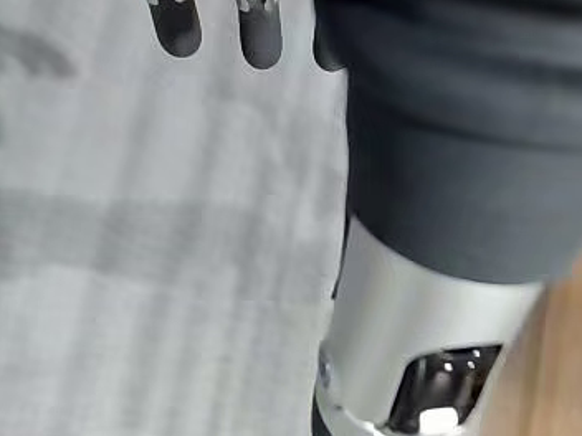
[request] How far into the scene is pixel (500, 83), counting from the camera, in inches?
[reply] 2.5 inches
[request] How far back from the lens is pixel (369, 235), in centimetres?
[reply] 9.1 centimetres
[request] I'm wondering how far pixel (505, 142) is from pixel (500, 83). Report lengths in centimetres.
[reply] 0.9 centimetres
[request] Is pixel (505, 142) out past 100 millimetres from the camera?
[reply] no
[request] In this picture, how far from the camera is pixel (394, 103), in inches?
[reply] 2.8 inches
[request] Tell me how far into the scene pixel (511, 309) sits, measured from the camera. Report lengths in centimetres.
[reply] 8.9 centimetres
